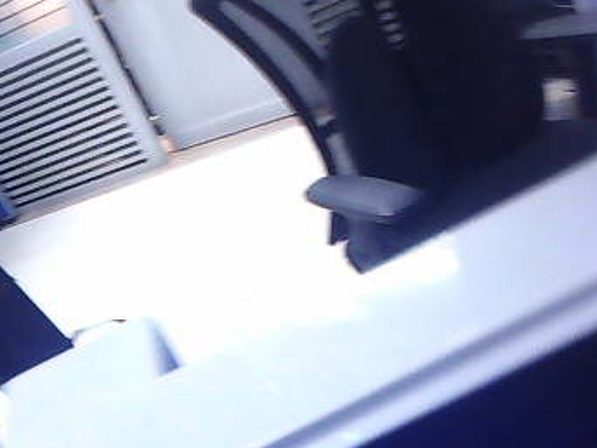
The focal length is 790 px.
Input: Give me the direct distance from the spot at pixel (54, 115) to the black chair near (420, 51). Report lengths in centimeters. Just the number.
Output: 243.3
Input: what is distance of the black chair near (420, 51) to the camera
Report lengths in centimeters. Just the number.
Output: 135.3
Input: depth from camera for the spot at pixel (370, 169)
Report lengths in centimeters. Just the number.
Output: 133.1
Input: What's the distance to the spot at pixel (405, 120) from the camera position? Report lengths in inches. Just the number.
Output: 51.5
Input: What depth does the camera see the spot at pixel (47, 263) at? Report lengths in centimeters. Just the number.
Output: 292.0
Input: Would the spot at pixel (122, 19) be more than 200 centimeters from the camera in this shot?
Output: yes
